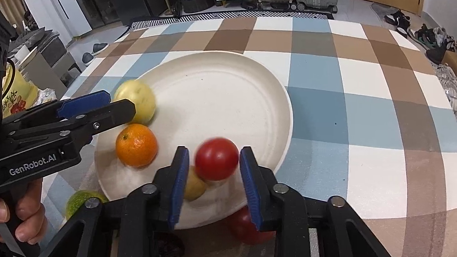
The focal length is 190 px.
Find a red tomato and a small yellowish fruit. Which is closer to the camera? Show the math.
Red tomato: at (216, 162), depth ~ 13.2 cm
Small yellowish fruit: at (138, 92), depth ~ 19.0 cm
Depths: 13.2 < 19.0
Closer: red tomato
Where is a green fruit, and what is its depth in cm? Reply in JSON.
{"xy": [77, 199], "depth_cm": 12.8}
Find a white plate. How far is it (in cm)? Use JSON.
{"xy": [208, 94], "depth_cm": 23.9}
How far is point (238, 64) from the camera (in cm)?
23.9
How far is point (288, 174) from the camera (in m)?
0.155
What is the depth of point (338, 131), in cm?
16.6
